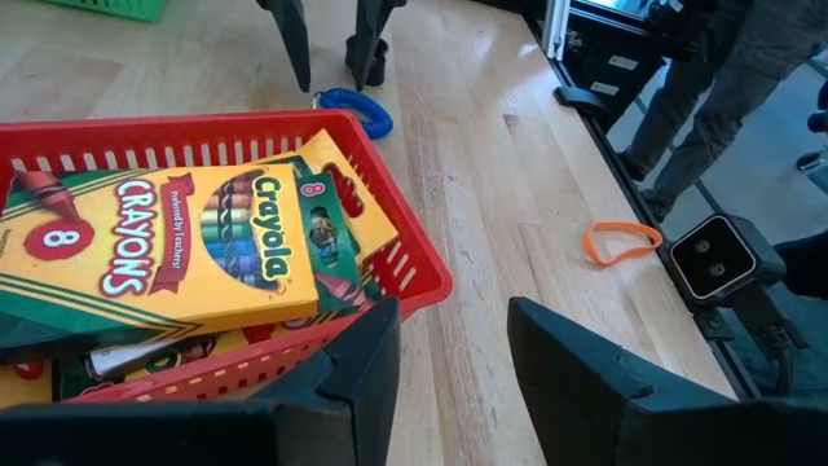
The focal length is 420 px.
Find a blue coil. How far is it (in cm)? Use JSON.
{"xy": [346, 99], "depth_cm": 30.1}
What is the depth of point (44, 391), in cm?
13.4
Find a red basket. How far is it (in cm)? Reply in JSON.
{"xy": [211, 140], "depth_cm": 18.3}
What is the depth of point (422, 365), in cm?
19.6
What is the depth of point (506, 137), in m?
0.345
